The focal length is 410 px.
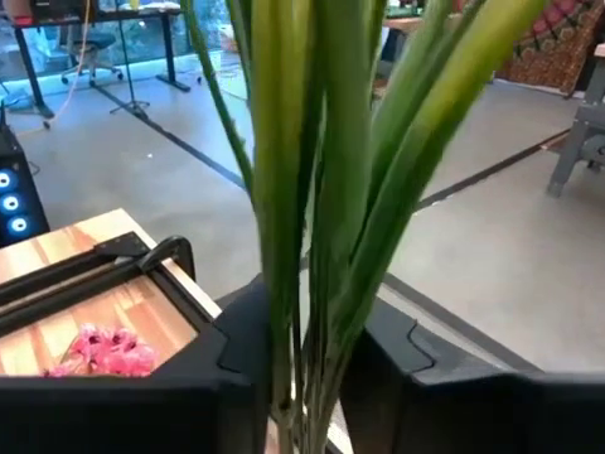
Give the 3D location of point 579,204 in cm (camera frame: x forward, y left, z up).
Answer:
(241.6, -155.0, 12.5)

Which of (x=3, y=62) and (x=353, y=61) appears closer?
(x=353, y=61)

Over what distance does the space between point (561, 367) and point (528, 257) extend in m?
0.638

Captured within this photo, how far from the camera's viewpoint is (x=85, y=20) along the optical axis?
3.275 meters

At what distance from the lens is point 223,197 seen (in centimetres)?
234.5

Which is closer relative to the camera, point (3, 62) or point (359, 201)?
point (359, 201)

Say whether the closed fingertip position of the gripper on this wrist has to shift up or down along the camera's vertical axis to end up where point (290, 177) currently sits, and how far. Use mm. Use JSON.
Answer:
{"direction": "up", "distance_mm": 27}

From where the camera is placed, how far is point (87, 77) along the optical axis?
3.929m

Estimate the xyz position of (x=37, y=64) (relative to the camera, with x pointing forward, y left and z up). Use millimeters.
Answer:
(3614, 2502, 1529)

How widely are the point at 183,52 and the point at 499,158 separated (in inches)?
134.66

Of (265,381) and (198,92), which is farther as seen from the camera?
(198,92)

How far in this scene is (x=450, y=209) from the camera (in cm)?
233.4

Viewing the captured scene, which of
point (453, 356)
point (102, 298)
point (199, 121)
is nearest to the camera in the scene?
point (453, 356)

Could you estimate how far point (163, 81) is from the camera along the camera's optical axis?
13.994ft

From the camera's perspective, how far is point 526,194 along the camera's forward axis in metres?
2.501

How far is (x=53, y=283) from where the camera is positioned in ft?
1.620

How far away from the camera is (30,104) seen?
3566 mm

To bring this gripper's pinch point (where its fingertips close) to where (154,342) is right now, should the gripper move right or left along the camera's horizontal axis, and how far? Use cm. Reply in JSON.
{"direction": "left", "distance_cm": 16.4}

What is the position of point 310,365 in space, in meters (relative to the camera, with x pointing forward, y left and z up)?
(0.089, -0.002, -0.030)

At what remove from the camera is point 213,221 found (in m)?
2.140

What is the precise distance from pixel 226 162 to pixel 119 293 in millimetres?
2309

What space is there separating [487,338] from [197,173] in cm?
185.2

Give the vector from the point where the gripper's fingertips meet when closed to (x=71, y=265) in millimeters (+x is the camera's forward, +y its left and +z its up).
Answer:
(399, 304, -33)

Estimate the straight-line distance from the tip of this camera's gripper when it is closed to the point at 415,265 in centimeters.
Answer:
188.6

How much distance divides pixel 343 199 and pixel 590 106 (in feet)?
8.816

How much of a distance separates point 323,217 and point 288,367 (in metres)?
0.034

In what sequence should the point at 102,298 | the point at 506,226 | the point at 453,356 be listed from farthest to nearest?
1. the point at 506,226
2. the point at 102,298
3. the point at 453,356
